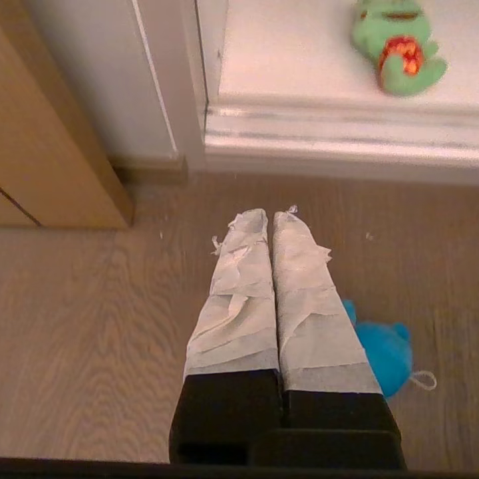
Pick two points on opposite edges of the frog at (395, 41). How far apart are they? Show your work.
Physical size ≈ 10.8 cm
Edges: (369, 59), (429, 21)
Apparent size = √((429 - 369)² + (59 - 21)²) = 71 px
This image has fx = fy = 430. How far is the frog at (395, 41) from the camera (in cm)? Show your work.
Depth = focal length × physical size / apparent size = 430 × 10.8 / 71 = 65.4 cm
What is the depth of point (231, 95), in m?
0.735
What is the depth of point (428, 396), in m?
0.630
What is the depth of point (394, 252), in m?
0.707
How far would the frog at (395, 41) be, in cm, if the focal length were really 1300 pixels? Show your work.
Depth = focal length × physical size / apparent size = 1300 × 10.8 / 71 = 197.7 cm
